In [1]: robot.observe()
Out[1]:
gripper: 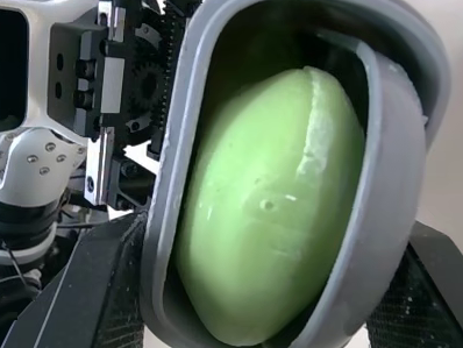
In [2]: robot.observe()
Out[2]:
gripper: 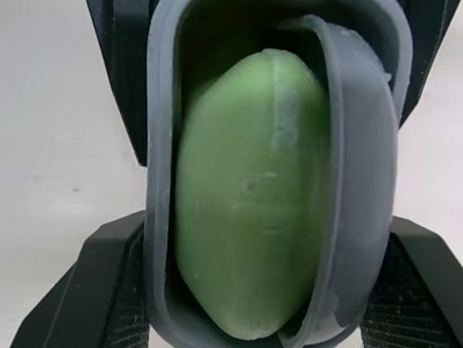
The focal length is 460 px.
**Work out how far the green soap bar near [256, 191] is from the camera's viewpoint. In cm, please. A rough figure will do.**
6

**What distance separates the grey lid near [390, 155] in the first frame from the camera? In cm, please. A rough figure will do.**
6

